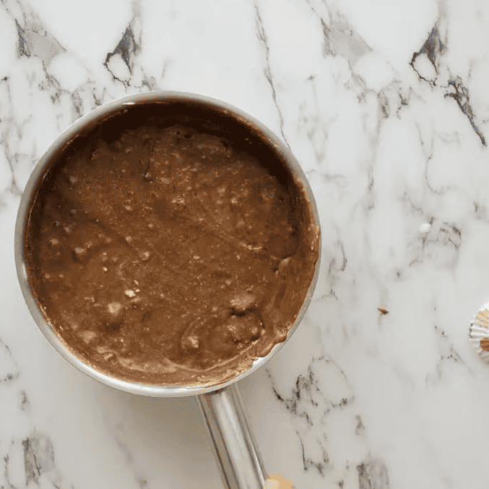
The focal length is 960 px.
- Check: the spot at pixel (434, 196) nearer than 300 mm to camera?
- nope
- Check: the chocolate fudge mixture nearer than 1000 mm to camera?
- yep
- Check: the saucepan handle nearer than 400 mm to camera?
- nope
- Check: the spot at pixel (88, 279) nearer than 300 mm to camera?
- nope
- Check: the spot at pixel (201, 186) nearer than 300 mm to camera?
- nope
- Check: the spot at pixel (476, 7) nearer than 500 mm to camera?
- nope
